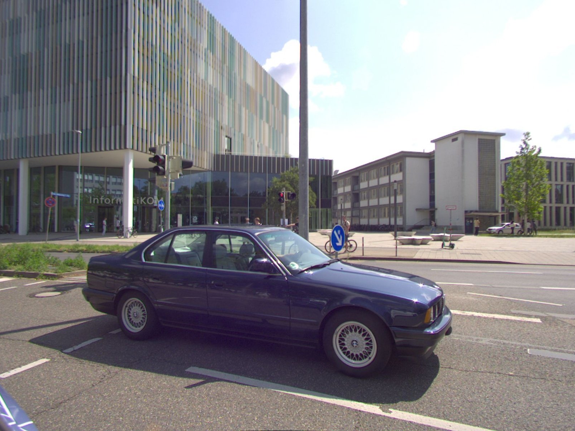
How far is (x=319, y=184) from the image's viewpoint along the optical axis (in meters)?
50.0

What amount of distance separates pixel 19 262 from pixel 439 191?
49.5m

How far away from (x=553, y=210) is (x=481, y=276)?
6706cm

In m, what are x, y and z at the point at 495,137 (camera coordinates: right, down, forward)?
(27.51, -10.10, 48.01)

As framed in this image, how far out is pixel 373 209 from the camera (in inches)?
2380

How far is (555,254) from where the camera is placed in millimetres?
17116

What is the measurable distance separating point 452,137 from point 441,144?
2.18 metres

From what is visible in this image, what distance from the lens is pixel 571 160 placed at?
6527cm

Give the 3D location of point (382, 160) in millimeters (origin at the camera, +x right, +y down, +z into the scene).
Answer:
(14783, -8398, 56246)

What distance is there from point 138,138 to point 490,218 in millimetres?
44431

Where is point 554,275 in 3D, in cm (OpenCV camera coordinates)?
(796, 175, 1087)

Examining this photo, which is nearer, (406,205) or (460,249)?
(460,249)

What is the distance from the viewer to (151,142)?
1405 inches

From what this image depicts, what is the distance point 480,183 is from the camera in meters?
47.3

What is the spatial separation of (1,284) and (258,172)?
40.4 metres

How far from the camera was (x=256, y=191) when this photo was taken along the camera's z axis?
47.9 meters

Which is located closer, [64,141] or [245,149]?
[64,141]

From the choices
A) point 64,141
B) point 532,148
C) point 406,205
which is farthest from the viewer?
point 406,205

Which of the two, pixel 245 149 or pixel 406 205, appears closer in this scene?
pixel 406 205

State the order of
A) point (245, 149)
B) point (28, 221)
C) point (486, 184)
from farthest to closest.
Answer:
point (245, 149), point (486, 184), point (28, 221)

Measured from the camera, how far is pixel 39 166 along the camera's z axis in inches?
1626

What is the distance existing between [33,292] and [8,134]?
133 feet

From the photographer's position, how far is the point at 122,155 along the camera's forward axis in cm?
3514
